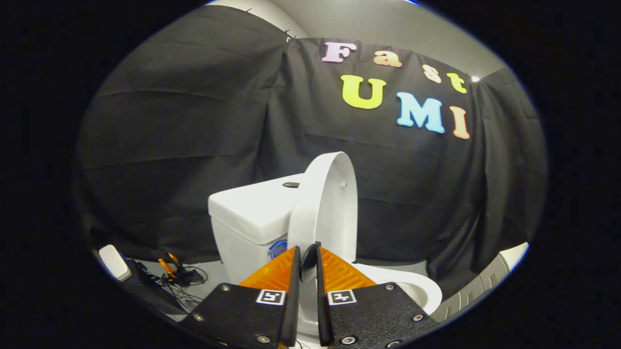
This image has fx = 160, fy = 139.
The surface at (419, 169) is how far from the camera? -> 89.4 cm.
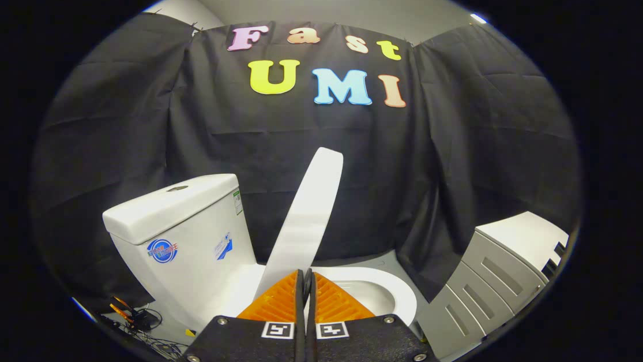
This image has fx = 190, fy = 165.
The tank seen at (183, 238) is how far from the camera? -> 21.5 cm.
